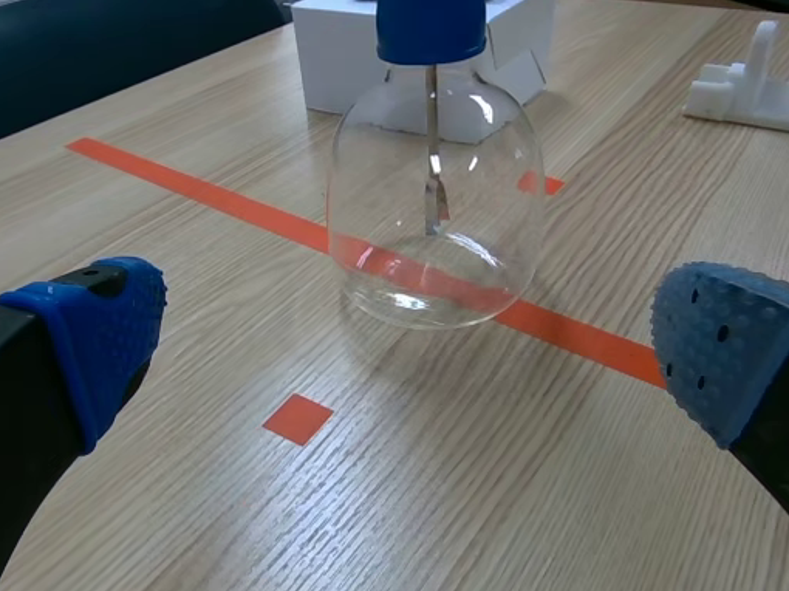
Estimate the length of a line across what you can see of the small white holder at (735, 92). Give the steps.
Real size ≈ 6.2 cm
Opposite edges: (759, 126), (774, 22)
Size in the image = sqrt((774 - 759)^2 + (126 - 22)^2) = 105 px
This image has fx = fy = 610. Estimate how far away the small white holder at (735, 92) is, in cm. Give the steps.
Distance from the camera = focal length * real size / size in the image = 610 * 6.2 / 105 = 36.0 cm
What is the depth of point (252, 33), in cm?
65.2
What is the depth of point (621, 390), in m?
0.231
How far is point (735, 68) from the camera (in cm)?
39.9
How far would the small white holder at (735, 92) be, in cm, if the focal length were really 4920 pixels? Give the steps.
Distance from the camera = focal length * real size / size in the image = 4920 * 6.2 / 105 = 290.5 cm
